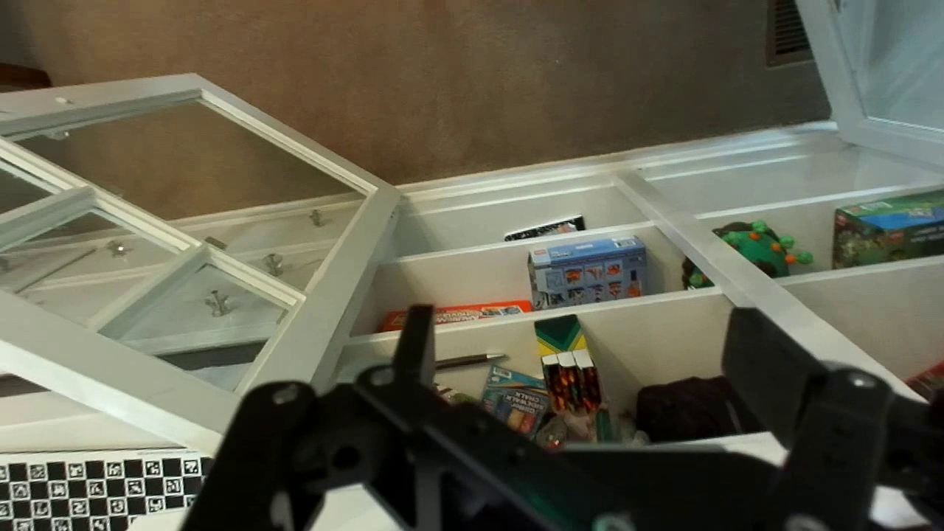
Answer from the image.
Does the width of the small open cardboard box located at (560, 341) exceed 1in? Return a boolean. true
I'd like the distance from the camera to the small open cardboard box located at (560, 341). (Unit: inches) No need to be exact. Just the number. 26
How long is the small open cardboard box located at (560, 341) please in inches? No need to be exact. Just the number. 5
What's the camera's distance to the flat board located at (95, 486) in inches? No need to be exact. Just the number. 22
